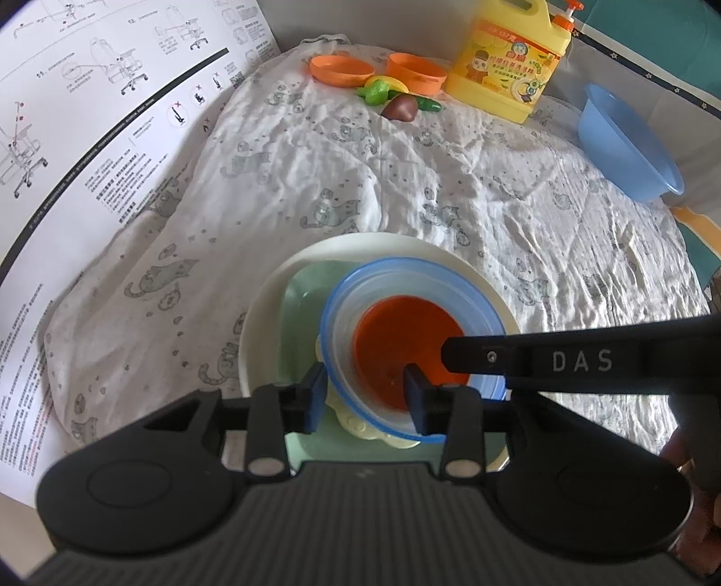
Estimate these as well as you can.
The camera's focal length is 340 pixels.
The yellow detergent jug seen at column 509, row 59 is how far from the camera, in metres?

About 0.380m.

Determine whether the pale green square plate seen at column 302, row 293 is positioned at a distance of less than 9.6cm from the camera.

No

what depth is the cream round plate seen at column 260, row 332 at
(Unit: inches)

Looks like 7.6in.

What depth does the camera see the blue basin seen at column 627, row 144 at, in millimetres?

377mm.

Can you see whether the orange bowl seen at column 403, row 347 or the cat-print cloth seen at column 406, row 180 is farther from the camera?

The cat-print cloth sits farther back.

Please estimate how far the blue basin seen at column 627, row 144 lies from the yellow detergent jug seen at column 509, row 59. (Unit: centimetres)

It comes to 23.4cm.

